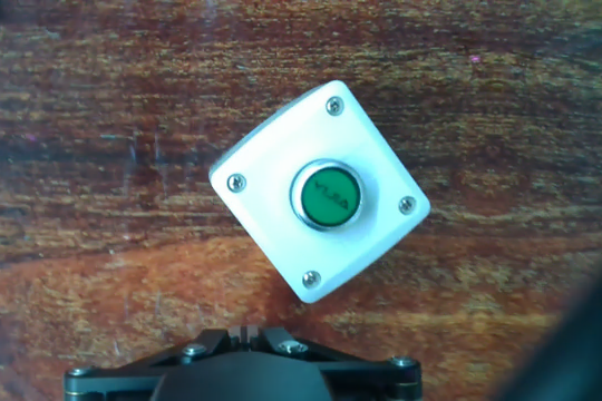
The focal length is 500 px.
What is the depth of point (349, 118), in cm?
20.8
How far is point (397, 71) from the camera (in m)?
0.283
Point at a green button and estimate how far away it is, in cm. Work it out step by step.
Location: (331, 188)
Edges: (303, 210), (357, 183)
Apparent size = sqrt((357 - 303)**2 + (210 - 183)**2) = 60 px
Physical size ~ 2.4 cm
Depth = focal length * physical size / apparent size = 500 * 2.4 / 60 = 20.0 cm
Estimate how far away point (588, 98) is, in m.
0.294
